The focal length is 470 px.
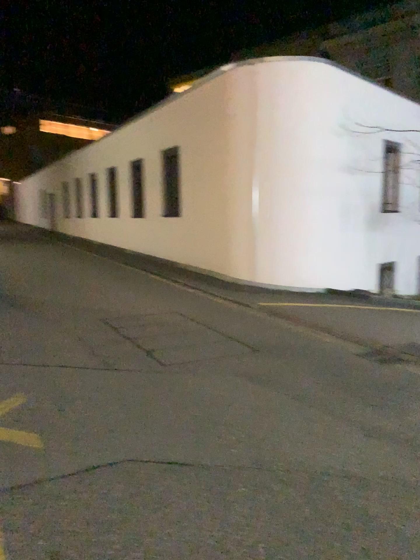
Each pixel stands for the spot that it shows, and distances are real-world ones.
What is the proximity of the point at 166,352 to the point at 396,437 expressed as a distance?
248 centimetres

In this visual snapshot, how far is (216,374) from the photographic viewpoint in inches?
175

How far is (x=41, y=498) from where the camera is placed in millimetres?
2492

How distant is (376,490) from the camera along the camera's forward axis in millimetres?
2656

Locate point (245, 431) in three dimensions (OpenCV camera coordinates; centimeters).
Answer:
(25, 112, 331)

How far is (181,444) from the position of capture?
3104 millimetres

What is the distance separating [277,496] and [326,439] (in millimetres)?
778

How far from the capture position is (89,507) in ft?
7.98

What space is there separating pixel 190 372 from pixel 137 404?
874 mm

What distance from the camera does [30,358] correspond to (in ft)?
15.2

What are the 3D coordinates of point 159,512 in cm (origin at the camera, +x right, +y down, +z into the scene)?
(-26, 123, 241)

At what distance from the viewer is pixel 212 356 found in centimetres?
493

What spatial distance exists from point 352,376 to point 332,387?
379 millimetres

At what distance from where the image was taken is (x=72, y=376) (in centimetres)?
423

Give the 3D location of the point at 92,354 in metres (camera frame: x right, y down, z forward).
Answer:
(-1.21, 0.83, 4.82)

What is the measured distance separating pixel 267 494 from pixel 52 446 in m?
1.41

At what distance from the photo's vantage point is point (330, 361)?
488 centimetres
